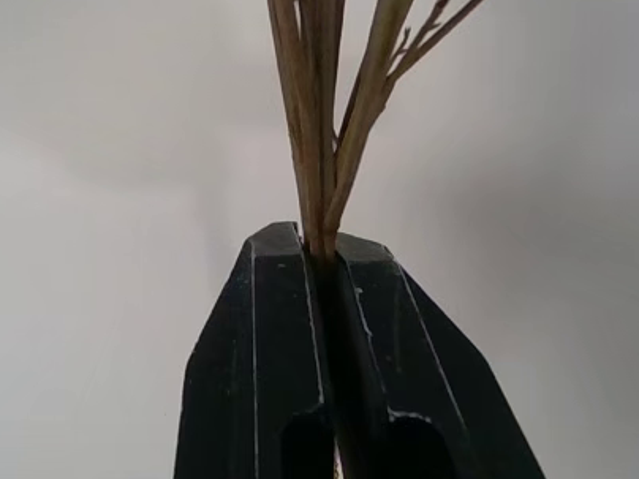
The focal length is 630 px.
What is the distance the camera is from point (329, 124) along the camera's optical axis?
0.282 ft

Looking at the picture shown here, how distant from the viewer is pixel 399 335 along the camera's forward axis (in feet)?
0.235

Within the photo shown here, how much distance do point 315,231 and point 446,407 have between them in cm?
3.2

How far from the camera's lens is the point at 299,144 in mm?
88

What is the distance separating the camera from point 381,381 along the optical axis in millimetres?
67

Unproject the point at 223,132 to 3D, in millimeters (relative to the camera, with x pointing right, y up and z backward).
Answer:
(-29, 32, -183)

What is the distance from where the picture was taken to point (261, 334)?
70 millimetres

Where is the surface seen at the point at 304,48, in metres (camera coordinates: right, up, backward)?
(-0.002, 0.026, -0.082)

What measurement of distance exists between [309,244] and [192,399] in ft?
0.104

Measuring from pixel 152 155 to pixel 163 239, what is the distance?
2.6 cm

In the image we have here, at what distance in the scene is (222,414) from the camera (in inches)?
2.45

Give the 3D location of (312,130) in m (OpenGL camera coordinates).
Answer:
(-0.001, 0.015, -0.085)

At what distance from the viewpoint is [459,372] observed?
70 mm

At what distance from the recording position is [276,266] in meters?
0.082

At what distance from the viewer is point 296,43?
0.269 feet
